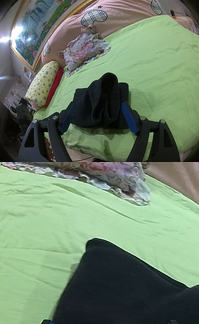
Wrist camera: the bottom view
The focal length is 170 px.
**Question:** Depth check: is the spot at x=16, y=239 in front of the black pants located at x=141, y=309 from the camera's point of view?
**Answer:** No.

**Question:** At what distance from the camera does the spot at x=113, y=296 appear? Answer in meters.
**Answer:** I'd estimate 0.180 meters.

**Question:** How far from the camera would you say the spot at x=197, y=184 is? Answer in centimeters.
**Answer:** That's 59.7 centimeters.

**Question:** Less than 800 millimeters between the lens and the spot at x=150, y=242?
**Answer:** Yes.

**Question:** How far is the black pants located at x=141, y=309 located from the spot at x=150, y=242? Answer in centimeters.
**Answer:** Roughly 24.1 centimeters in a straight line.

